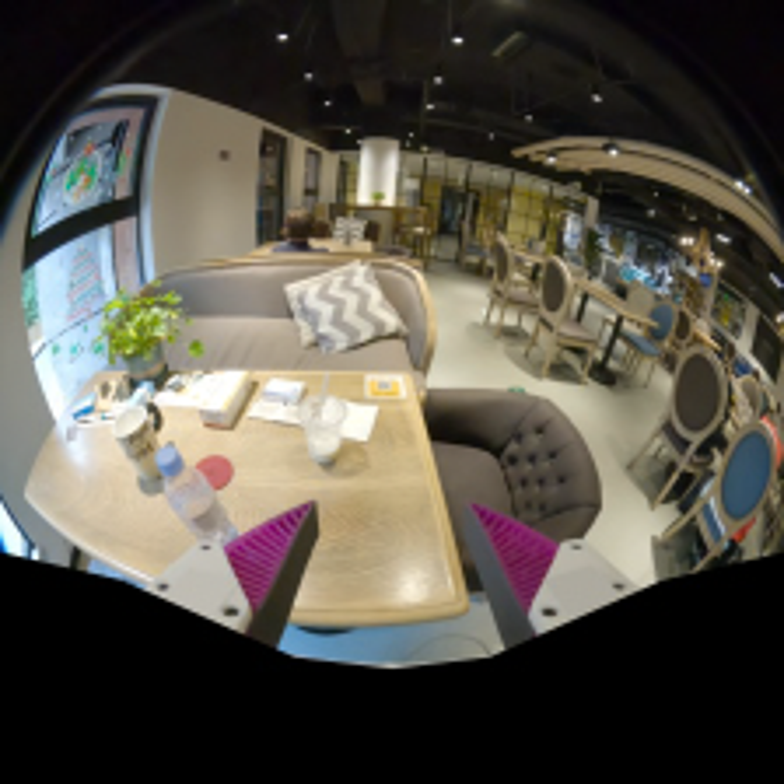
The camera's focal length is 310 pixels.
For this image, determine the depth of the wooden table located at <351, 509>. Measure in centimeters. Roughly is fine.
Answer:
Somewhere near 48 cm.
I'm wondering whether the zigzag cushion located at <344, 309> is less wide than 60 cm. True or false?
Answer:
True
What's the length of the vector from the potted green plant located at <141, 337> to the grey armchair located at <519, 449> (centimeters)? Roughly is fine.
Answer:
It comes to 116 cm.
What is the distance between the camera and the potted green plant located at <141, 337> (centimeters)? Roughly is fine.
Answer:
Close to 60 cm.
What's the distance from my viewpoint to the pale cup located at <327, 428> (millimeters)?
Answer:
About 504 mm.
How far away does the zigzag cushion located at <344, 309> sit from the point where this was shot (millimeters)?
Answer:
It's 1361 mm away.
